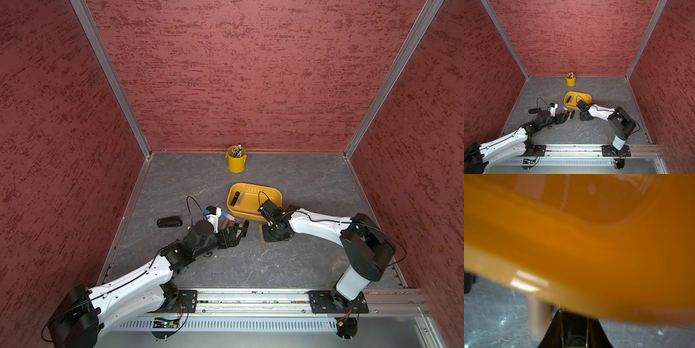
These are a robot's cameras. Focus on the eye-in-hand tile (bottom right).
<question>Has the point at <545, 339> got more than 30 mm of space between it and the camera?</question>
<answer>yep</answer>
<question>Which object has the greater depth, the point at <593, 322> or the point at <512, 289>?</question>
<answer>the point at <512, 289></answer>
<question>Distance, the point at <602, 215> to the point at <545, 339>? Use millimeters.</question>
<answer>87 mm</answer>
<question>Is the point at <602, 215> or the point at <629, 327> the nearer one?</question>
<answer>the point at <602, 215></answer>
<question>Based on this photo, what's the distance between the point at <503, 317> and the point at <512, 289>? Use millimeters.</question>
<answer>40 mm</answer>
